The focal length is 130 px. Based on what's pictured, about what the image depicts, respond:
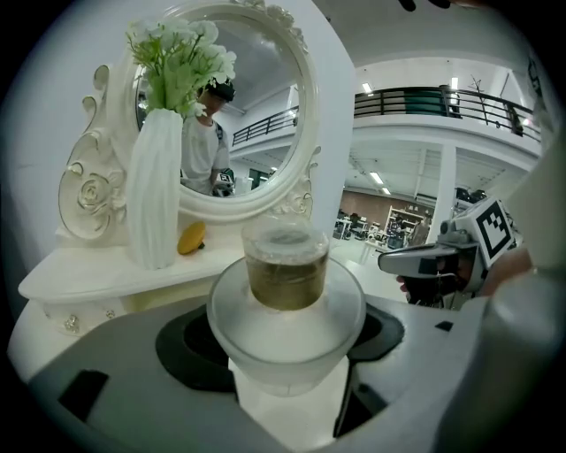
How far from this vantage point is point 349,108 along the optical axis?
0.57 meters

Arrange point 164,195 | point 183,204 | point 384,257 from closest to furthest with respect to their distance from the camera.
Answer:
point 164,195 < point 384,257 < point 183,204

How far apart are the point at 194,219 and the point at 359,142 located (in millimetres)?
3205

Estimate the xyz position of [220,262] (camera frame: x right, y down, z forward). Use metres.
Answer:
(-0.104, 0.061, 0.207)

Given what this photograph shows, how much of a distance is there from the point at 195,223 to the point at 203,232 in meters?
0.04

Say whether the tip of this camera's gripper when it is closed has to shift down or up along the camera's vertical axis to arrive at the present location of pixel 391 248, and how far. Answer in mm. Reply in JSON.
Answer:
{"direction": "down", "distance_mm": 335}

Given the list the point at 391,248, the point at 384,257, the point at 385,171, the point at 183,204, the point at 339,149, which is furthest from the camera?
the point at 385,171

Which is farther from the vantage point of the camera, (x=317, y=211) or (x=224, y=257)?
(x=317, y=211)

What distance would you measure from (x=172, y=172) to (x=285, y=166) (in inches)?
12.40

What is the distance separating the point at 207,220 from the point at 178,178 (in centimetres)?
12.1

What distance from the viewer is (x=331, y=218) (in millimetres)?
700

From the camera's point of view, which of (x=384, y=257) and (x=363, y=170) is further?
(x=363, y=170)

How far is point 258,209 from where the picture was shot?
0.33 m

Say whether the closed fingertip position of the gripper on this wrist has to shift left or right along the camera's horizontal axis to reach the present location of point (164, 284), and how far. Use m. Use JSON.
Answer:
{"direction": "left", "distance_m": 0.161}

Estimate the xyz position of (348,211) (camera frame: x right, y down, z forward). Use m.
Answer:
(2.765, -0.646, 5.334)

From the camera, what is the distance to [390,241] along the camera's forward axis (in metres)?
2.03

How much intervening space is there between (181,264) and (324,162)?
0.57m

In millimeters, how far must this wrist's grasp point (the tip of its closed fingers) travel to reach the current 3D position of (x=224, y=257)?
160

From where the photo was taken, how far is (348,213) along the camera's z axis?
17.501 ft

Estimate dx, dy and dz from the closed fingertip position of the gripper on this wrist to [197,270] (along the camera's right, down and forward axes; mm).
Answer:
(-133, 12, 62)

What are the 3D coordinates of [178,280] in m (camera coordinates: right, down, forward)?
(-0.141, 0.073, 0.145)

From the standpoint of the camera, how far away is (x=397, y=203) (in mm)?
4280

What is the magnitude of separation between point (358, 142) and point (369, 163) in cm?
155.9

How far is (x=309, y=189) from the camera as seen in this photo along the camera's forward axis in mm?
464

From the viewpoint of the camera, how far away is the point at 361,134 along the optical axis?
2056mm

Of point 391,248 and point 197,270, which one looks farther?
point 391,248

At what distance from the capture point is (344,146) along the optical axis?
61.7 cm
